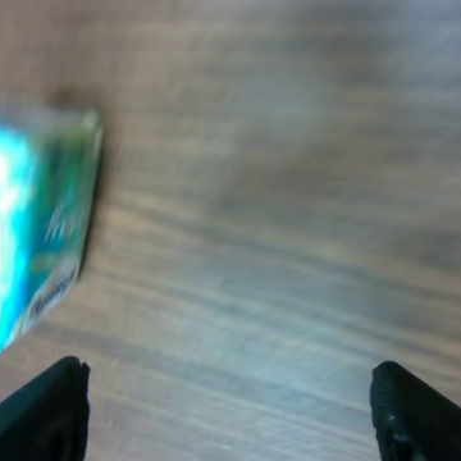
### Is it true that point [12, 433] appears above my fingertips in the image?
no

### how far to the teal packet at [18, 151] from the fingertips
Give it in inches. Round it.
approximately 3 in

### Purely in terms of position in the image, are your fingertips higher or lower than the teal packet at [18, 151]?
lower

